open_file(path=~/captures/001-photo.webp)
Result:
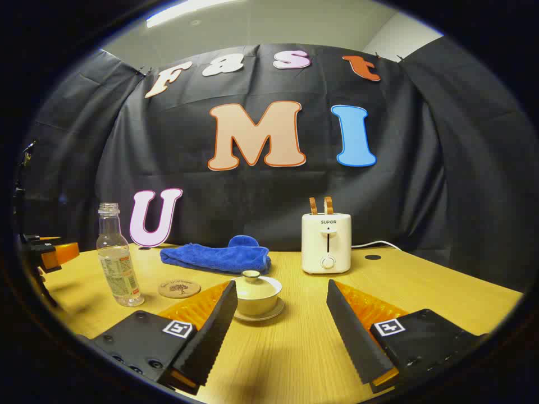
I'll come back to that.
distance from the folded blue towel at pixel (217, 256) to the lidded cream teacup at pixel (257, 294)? 0.316 metres.
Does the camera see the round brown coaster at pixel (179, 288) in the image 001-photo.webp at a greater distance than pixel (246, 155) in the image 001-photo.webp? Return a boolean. False
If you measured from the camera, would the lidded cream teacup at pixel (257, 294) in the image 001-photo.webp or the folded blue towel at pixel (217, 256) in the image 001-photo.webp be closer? The lidded cream teacup.
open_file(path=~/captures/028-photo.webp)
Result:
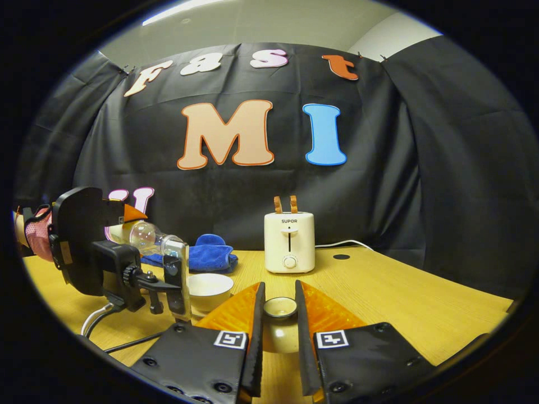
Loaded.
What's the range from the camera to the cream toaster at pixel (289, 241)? 0.432 metres.
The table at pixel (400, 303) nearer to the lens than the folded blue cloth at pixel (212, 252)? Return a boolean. True
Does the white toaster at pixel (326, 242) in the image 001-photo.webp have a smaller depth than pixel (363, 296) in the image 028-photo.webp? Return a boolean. False
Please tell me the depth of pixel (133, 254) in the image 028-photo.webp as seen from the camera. 0.163 metres.
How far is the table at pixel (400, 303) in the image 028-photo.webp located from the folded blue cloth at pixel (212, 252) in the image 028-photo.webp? 0.483 metres.
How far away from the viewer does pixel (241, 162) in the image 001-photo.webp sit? 0.702 metres.
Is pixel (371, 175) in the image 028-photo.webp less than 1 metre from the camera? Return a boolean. True
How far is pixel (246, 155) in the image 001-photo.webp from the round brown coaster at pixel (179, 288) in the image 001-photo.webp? 0.571 metres.
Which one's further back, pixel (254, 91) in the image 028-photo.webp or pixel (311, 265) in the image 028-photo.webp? Pixel (254, 91) in the image 028-photo.webp.
